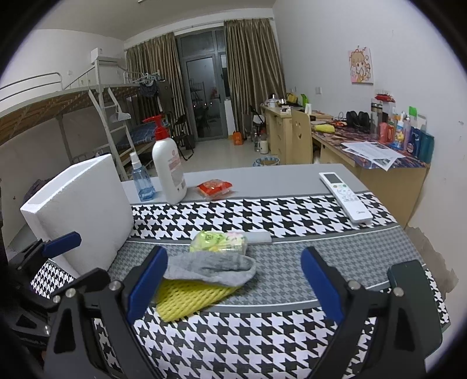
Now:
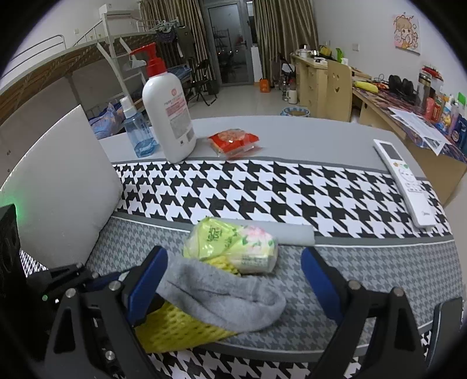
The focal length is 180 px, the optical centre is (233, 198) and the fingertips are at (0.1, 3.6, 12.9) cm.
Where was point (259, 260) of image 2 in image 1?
[236, 247]
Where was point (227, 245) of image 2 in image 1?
[217, 241]
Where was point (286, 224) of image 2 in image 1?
[252, 232]
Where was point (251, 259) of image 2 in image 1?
[232, 247]
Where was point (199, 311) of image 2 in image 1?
[204, 281]
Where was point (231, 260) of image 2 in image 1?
[220, 249]
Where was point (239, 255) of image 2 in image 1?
[224, 246]
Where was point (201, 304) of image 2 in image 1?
[205, 277]
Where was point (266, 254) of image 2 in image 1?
[240, 243]
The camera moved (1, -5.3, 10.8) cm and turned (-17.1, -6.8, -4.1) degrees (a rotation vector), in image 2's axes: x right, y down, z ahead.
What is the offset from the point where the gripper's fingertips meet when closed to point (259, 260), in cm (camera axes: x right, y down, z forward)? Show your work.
Match in image 1: (236, 247)
Lens distortion: small
With the camera's turn undone = (236, 247) rotated by (17.1, 6.8, 4.1) degrees = (256, 193)
Disparity in y = 193 - 260 = -67 px
Pixels from centre = 193 - 198 = -5 px
Depth = (focal length * move down - pixels from centre * move ahead) / disparity = (180 * (-5.3) - (-5) * 10.8) / (-67) = (-954 - (-54)) / (-67) = -900 / (-67) = 13.4 cm
Right of the camera ≈ 2.0 cm
Down from the camera ≈ 4.9 cm
From the fingertips = (right, down, depth) - fingertips = (2.0, 4.9, 13.4) - (0.1, 3.6, 12.9) = (1.9, 1.3, 0.5) cm
Would closing now pinch that exact spot? maybe
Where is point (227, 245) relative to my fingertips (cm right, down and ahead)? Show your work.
Match in image 1: (217, 241)
Lens distortion: small
With the camera's turn undone = (217, 241) rotated by (17.1, 6.8, 4.1) degrees = (238, 186)
Disparity in y = 186 - 245 = -59 px
Pixels from centre = 186 - 198 = -12 px
Depth = (focal length * move down - pixels from centre * move ahead) / disparity = (180 * (-5.3) - (-12) * 10.8) / (-59) = (-954 - (-129.6)) / (-59) = -824.4 / (-59) = 14.0 cm
Right of the camera = (x - centre x) * depth / focal length = (227 - 233) * 14.0 / 180 = -0.5 cm
Down from the camera = (y - centre y) * depth / focal length = (245 - 198) * 14.0 / 180 = 3.7 cm
From the fingertips = (right, down, depth) - fingertips = (-0.5, 3.7, 14.0) - (0.1, 3.6, 12.9) = (-0.6, 0.1, 1.1) cm
Would closing now pinch that exact spot? maybe
